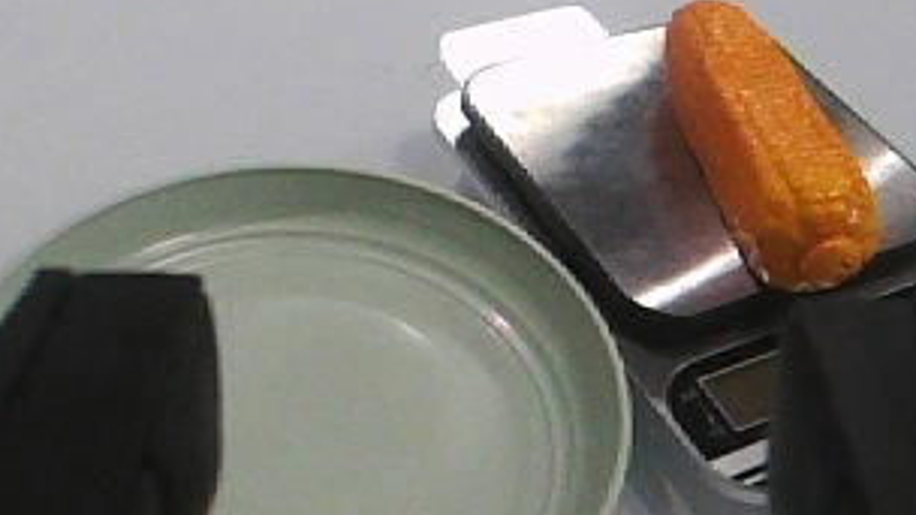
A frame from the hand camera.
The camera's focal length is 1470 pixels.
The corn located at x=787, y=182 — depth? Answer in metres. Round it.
Approximately 0.45 m.
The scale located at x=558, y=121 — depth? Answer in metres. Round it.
Approximately 0.53 m.
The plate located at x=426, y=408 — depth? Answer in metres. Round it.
Approximately 0.45 m.
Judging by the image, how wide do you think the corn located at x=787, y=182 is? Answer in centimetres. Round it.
I'd say 4 cm.
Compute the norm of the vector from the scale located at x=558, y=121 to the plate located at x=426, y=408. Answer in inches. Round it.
5 in
